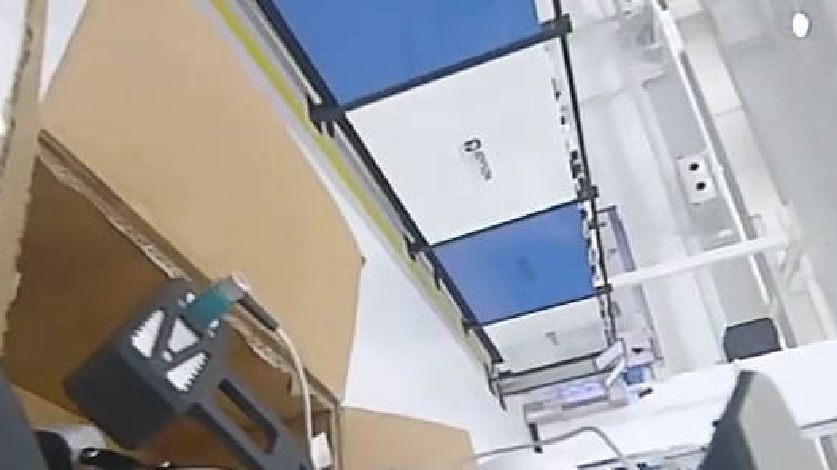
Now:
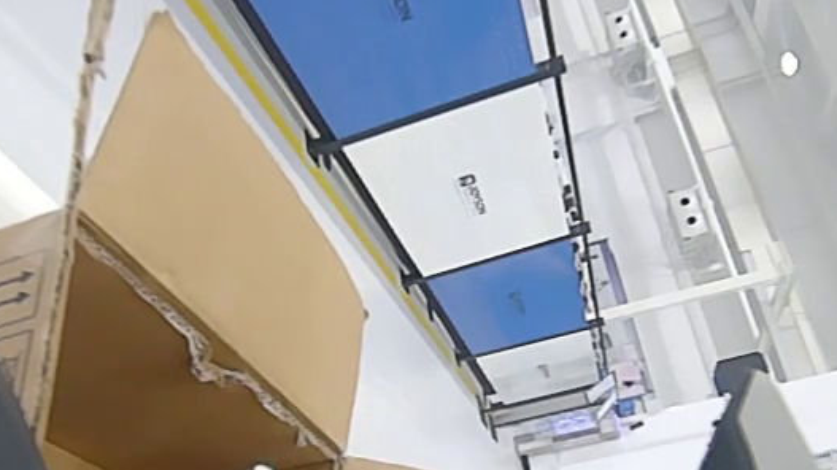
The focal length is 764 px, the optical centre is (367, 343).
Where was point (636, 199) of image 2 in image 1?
[644, 164]
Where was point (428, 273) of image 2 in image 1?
[433, 241]
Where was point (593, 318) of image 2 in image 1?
[601, 285]
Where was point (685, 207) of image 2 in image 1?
[694, 172]
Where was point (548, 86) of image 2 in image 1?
[554, 48]
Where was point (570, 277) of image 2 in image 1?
[578, 244]
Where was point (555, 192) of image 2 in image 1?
[562, 158]
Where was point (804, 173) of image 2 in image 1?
[815, 136]
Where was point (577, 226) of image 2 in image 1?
[585, 191]
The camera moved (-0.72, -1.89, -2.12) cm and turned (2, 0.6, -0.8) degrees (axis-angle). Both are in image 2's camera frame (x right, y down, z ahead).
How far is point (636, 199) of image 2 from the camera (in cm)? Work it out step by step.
In image 1: (644, 164)
Lens distortion: small
Without the rotation = (644, 164) rotated by (-2, -0.6, 0.8) degrees = (635, 196)
Shift in y = 196 - 199 = -3 px, too small to triangulate
Depth by eye ≈ 675.1 cm
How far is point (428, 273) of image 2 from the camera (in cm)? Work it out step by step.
In image 1: (433, 241)
Lens distortion: small
Without the rotation = (433, 241) rotated by (-2, -0.6, 0.8) degrees = (426, 269)
Shift in y = 269 - 273 = -4 px, too small to triangulate
Depth by eye ≈ 449.9 cm
